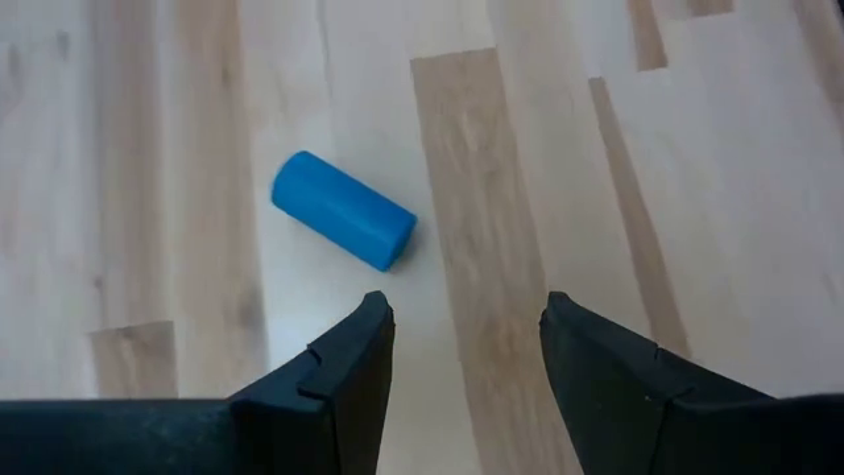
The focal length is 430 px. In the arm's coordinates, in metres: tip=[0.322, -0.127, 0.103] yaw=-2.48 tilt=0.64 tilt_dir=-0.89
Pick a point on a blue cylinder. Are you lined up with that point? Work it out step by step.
Blue cylinder: pixel (340, 209)
Spot straight below the gripper: (451, 340)
Error right in the image: about -0.047 m
Error up in the image: about 0.052 m
Image right, in the arm's axes = (cos(yaw), sin(yaw)) = (cos(-2.48), sin(-2.48)) = (-0.789, -0.614)
Image up, in the arm's axes = (-sin(yaw), cos(yaw)) = (0.614, -0.789)
Move = error right * image right + error up * image up = -0.047 * (-0.789, -0.614) + 0.052 * (0.614, -0.789) = (0.069, -0.012) m
Target = tip + move = (0.322, -0.127) + (0.069, -0.012) = (0.391, -0.139) m
Length of the move = sqrt(0.069^2 + (-0.012)^2) = 0.070 m
Lined up (within 0.02 m)? 0.070 >= 0.02, so no
